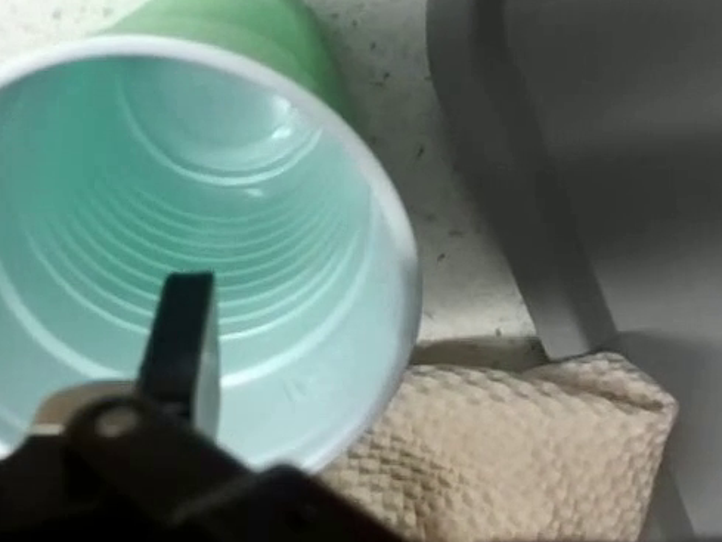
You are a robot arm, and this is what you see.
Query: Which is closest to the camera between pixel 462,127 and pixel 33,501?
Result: pixel 33,501
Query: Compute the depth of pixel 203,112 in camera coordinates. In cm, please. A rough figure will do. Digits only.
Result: 29
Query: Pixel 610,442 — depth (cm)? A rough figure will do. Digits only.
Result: 28
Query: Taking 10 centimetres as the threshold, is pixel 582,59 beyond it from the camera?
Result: yep
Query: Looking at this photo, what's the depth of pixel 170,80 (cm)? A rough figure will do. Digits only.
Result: 28
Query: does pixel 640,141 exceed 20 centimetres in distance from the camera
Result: yep
